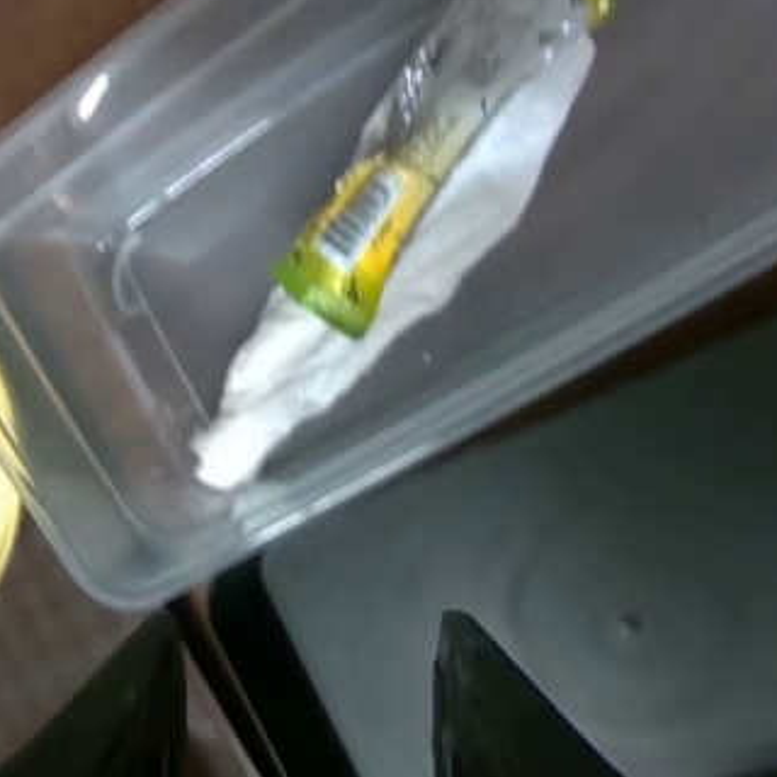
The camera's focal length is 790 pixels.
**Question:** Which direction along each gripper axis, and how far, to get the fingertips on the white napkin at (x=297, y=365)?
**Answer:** left: 2 mm, down: 38 mm, forward: 194 mm

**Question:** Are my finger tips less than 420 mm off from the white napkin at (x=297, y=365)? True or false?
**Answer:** true

